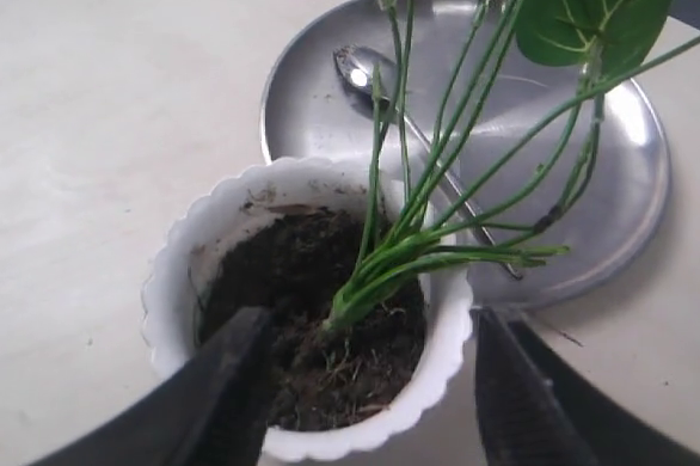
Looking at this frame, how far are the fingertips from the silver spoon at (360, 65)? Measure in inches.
approx 12.0 in

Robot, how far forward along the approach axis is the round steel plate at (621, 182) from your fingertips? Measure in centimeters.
24.9 cm.

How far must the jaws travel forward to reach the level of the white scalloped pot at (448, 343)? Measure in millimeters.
89 mm in the pointing direction.

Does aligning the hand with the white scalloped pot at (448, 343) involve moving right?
yes

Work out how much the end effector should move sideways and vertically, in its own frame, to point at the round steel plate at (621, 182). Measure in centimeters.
The in-plane displacement from the gripper axis to the round steel plate at (621, 182) amounts to 15.5 cm to the right and 5.1 cm down.

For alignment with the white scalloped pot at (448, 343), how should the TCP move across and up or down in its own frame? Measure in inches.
Move 1.1 in to the right and 2.4 in down.

